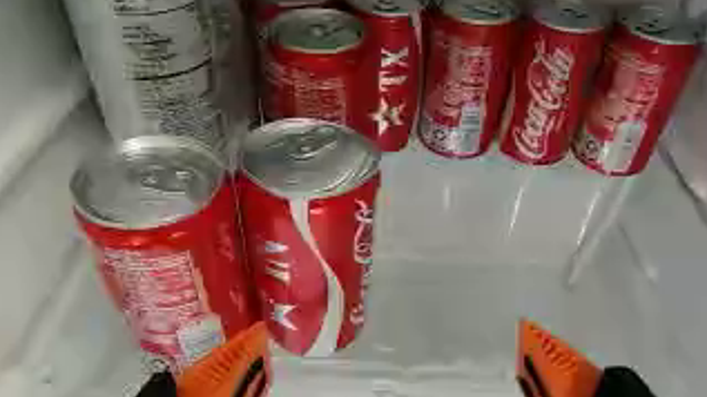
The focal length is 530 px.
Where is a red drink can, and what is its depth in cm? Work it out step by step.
Location: (473, 21)
Edges: (427, 68), (507, 75)
Size in pixels = sqrt((507 - 427)**2 + (75 - 68)**2) = 80 px
Actual size ~ 5.2 cm
Distance = focal length * actual size / size in pixels = 530 * 5.2 / 80 = 34.5 cm
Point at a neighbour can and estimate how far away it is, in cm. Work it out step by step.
Location: (157, 210)
Edges: (103, 275), (234, 219)
Size in pixels = sqrt((234 - 103)**2 + (275 - 219)**2) = 142 px
Actual size ~ 5.2 cm
Distance = focal length * actual size / size in pixels = 530 * 5.2 / 142 = 19.4 cm
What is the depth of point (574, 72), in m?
0.33
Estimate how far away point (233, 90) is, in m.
0.32
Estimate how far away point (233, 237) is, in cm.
22.0
